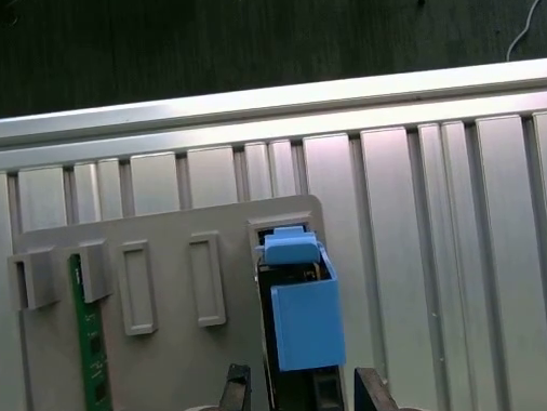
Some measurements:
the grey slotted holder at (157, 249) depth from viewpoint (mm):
282
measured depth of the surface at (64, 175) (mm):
295
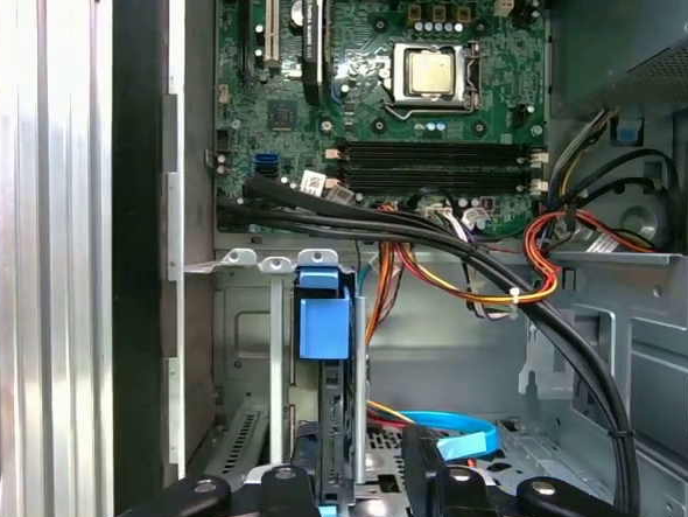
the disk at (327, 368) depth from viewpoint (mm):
207
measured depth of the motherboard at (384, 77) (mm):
339
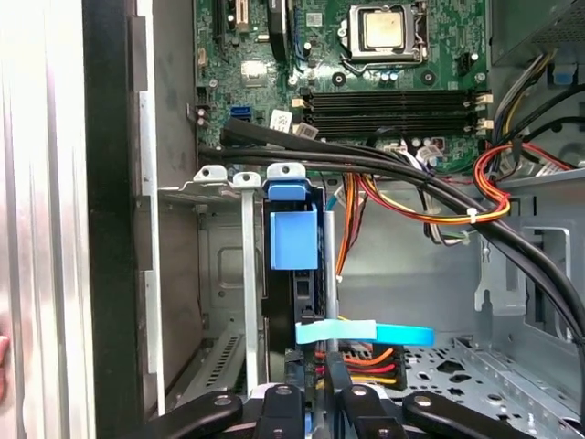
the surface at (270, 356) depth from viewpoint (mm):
169
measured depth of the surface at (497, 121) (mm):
295
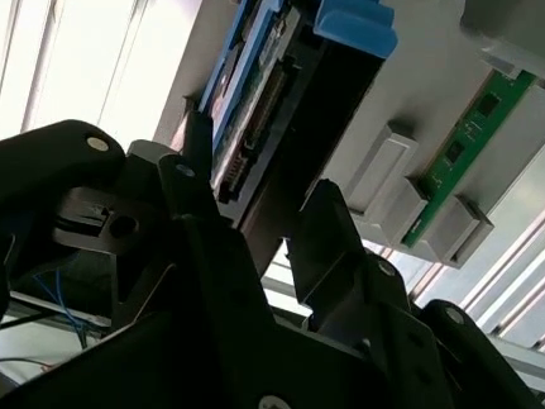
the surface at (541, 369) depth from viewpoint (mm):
417
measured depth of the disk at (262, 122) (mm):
121
